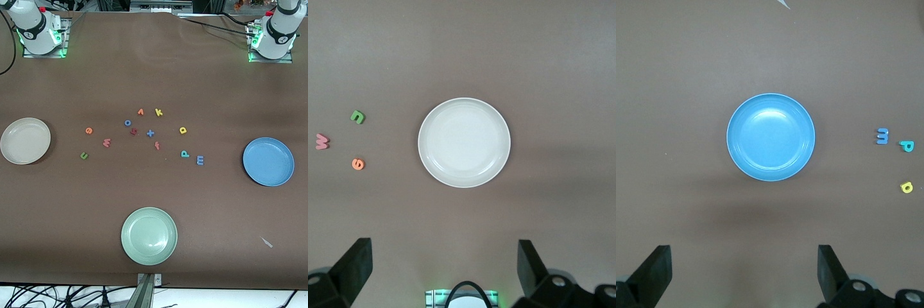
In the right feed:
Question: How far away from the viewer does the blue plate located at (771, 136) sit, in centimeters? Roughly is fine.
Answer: 57cm

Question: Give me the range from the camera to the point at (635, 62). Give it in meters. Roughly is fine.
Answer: 0.54m

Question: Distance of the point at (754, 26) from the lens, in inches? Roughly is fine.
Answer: 21in

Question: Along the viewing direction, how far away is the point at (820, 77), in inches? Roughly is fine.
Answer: 22in

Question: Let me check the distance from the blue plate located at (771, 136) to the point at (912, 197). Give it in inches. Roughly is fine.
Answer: 15in

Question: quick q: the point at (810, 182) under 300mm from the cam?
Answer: No

